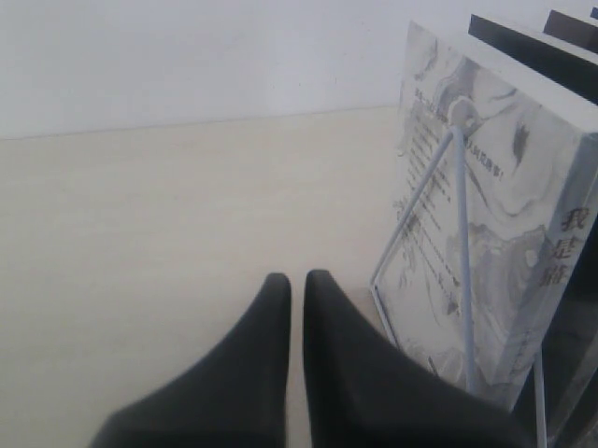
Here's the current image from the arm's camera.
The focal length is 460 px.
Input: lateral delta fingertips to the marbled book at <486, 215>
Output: right: 82 mm
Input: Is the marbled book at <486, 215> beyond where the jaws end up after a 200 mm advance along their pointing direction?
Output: no
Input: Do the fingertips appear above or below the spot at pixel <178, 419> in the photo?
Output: above
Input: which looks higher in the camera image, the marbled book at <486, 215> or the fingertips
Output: the marbled book at <486, 215>
